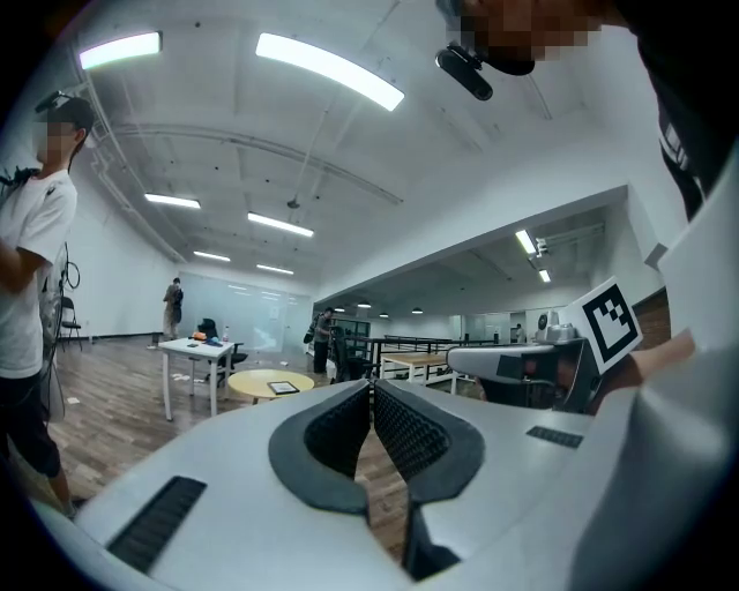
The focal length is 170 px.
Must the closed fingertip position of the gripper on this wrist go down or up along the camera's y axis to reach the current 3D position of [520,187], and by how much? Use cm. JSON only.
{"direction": "up", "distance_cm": 112.9}

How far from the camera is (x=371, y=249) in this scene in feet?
11.789

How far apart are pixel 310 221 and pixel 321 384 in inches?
151.09

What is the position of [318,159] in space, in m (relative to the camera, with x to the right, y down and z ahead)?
(-0.791, -1.967, 2.102)

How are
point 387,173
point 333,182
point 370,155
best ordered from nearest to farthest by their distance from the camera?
point 370,155 < point 387,173 < point 333,182

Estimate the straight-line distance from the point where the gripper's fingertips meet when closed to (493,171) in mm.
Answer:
2444

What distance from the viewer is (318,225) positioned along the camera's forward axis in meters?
4.340

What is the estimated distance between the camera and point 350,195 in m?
3.185

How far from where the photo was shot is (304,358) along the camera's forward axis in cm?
560.2

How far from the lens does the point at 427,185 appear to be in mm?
2408

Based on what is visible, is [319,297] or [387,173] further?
[319,297]

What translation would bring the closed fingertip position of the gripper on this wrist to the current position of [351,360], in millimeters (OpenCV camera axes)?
(-279, 794, 2051)

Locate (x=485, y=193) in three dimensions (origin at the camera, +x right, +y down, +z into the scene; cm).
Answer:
(126.5, -114.5, 159.8)

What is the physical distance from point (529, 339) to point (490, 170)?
654.8 centimetres

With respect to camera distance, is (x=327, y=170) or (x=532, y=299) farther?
(x=532, y=299)

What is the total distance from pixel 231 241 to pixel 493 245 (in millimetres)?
8184

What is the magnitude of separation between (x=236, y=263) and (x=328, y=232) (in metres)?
4.074

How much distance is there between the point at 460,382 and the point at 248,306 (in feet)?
23.957

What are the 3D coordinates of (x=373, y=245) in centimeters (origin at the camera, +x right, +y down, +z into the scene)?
(1.8, -103.8, 354.4)

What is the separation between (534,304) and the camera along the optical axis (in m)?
5.062

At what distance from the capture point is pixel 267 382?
1.044m

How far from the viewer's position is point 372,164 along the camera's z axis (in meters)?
2.316

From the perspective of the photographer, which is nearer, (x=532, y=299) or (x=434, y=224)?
(x=434, y=224)

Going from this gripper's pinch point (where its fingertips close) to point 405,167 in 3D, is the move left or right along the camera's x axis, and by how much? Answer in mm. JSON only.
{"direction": "right", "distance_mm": 507}

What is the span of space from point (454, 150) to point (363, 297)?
19.262 feet

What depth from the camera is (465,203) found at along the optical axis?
1820 mm

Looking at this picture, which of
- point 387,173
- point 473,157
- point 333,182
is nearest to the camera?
point 473,157
